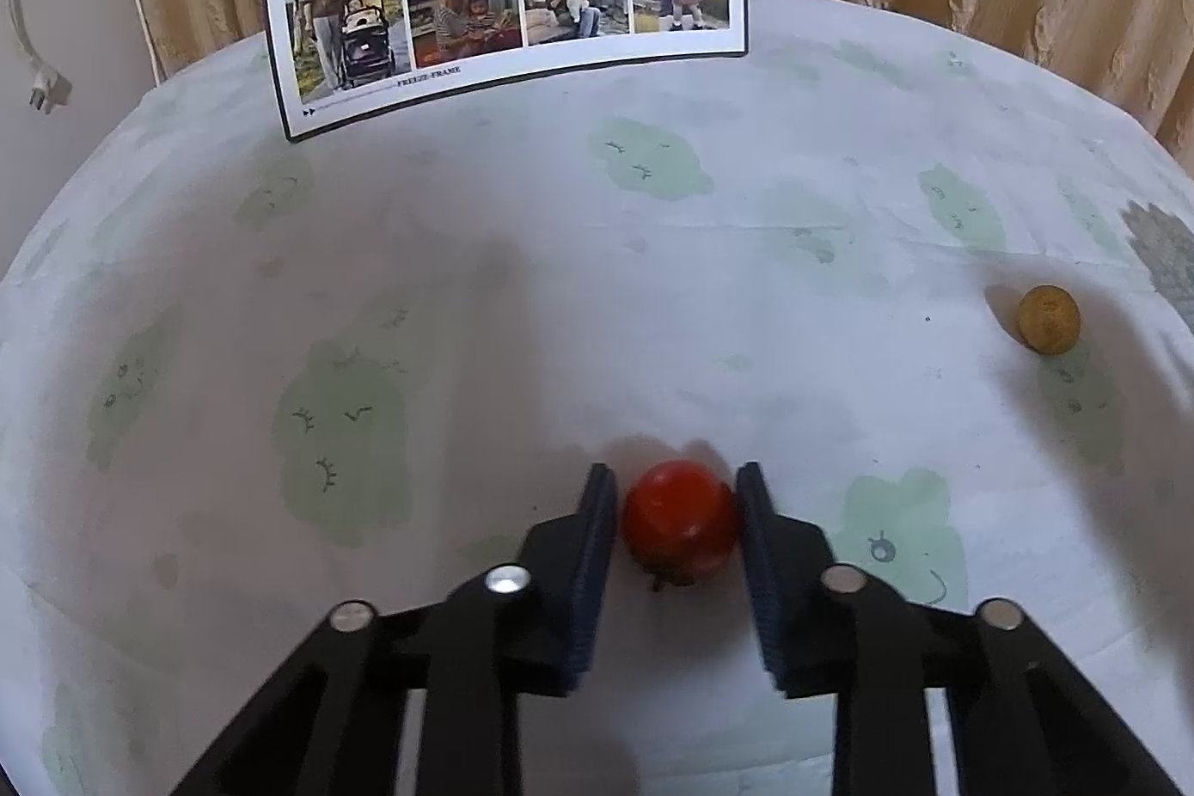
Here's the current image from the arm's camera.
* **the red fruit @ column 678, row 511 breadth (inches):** 1
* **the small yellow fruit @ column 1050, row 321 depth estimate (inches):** 6
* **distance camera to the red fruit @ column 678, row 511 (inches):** 4
